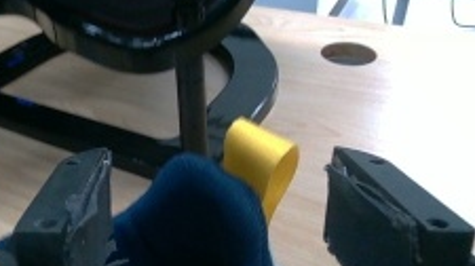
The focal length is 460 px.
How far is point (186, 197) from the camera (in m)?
0.149
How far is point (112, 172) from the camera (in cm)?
31.1
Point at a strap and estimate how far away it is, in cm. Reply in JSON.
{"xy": [260, 161], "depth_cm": 13.6}
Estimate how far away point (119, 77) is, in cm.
41.6
